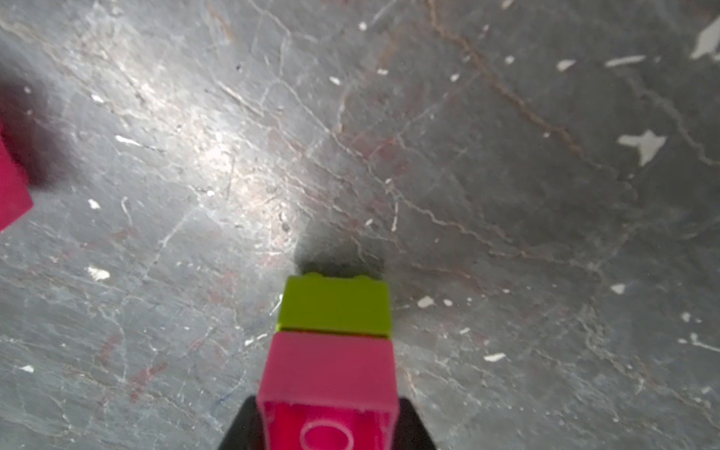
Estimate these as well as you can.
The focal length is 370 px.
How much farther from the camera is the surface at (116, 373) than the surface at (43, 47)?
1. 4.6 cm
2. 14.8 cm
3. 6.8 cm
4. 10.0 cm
3. 6.8 cm

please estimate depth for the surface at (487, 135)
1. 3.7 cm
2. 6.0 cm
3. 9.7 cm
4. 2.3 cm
3. 9.7 cm

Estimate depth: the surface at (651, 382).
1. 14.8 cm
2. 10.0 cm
1. 14.8 cm

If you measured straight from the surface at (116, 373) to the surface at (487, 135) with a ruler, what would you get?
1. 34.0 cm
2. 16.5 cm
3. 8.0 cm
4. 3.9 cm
2. 16.5 cm

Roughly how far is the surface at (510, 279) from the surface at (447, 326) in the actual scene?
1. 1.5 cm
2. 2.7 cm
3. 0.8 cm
2. 2.7 cm

